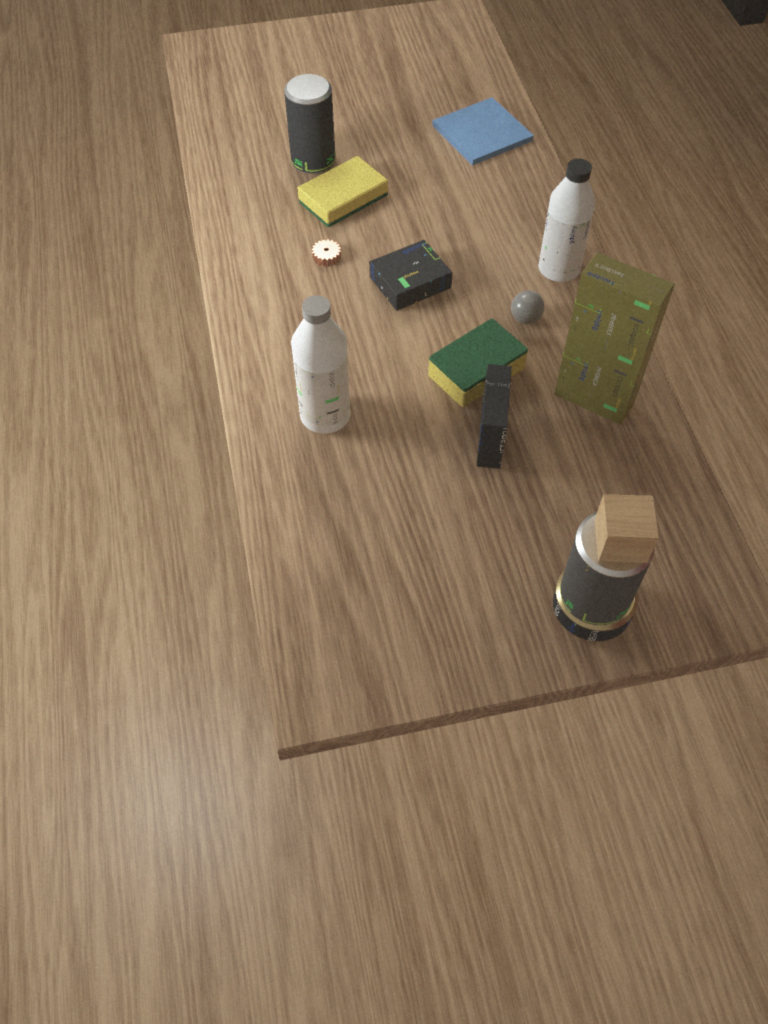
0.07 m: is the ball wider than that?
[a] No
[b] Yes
[a]
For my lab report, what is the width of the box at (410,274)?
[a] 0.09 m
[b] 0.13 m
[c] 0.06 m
[a]
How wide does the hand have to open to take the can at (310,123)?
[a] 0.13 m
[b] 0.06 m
[b]
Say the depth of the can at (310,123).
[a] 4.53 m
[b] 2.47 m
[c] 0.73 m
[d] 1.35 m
[d]
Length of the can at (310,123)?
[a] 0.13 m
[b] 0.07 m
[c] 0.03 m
[a]
